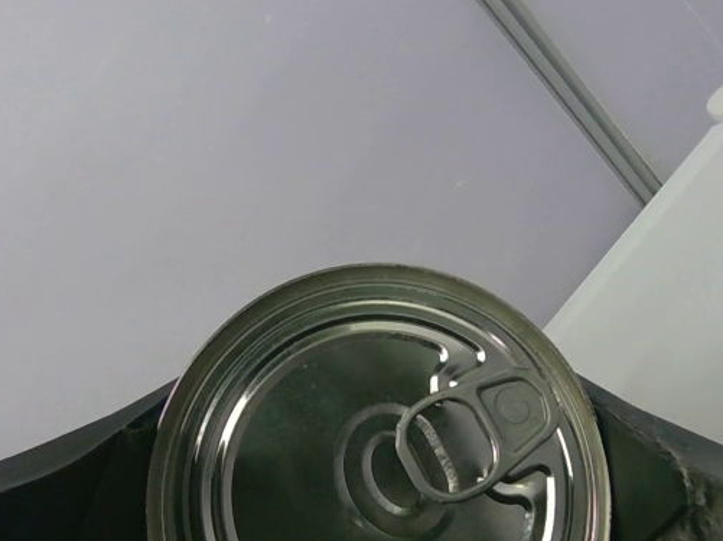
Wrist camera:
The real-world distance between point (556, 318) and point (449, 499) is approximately 316 mm.
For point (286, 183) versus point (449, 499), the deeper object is point (286, 183).
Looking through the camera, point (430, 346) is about 107 mm away.
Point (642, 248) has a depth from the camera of 366 mm.
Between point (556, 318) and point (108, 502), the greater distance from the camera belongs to point (556, 318).
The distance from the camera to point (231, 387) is 105 mm.
